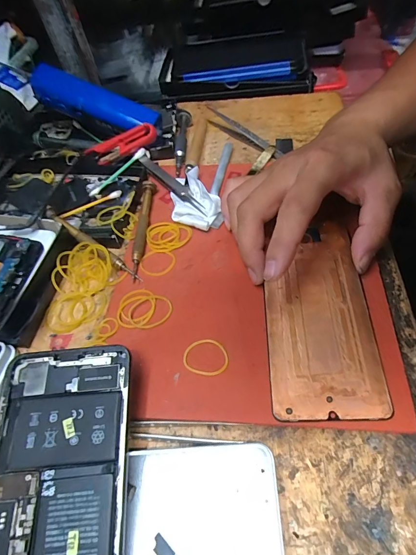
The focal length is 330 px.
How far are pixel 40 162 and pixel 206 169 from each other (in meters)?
0.174

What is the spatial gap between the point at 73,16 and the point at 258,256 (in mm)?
329

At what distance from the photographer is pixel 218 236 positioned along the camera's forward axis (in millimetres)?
284

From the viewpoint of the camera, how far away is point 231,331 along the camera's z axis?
0.741ft

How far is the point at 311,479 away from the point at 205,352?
96 millimetres

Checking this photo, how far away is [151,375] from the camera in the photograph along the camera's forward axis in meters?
0.214

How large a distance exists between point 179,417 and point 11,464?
0.299 ft

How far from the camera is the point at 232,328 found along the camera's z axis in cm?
22.7

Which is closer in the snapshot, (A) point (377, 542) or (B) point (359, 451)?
(A) point (377, 542)

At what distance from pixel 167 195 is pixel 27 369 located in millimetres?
194

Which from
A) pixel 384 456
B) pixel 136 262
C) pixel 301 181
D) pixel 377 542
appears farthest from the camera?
pixel 136 262

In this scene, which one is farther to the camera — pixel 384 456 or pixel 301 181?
pixel 301 181

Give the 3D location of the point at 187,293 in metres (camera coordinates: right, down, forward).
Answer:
(-0.015, 0.013, 0.251)

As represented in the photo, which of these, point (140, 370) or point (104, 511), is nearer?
point (104, 511)

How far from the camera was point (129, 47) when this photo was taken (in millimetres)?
729

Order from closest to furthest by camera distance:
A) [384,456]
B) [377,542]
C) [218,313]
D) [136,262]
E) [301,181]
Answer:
[377,542]
[384,456]
[301,181]
[218,313]
[136,262]

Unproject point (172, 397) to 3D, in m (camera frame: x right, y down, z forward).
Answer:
(-0.022, 0.076, 0.204)

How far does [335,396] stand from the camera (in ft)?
0.612

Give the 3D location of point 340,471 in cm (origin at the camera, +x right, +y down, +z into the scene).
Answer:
(7.3, 10.7, 16.9)

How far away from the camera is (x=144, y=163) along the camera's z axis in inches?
13.50

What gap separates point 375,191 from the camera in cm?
23.2

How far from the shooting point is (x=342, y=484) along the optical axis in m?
0.166

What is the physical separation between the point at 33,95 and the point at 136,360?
318mm
